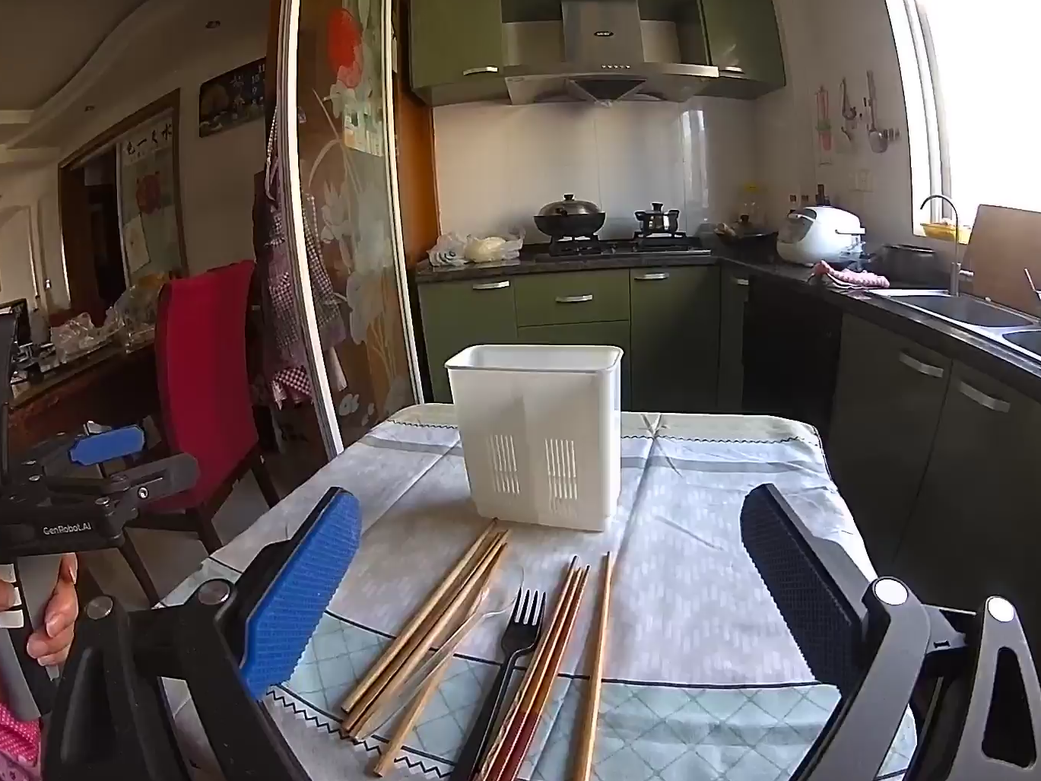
Measured from the camera, the chopstick located at column 390, row 681 is 9.9 in away.
The white slotted basket located at column 538, row 410 and the rice cooker located at column 813, row 235 are 56.4 in apart.
The distance between the lens and the light wooden stick located at column 474, row 551 is 15.1 in.
To fit around the white slotted basket, the fingers should spread 5.4 in.
The distance from the light wooden stick located at column 474, row 551 to the black fork located at column 521, row 633 is 4.1 in.
